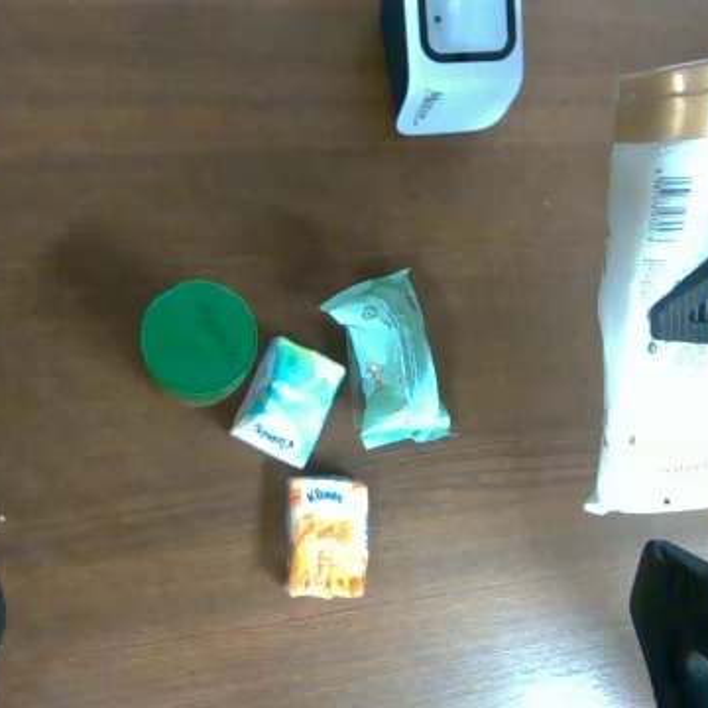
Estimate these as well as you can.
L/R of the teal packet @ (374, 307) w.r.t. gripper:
right
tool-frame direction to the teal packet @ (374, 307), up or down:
down
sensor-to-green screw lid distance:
36.2 cm
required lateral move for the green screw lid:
left
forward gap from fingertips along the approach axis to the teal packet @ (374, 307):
32.6 cm
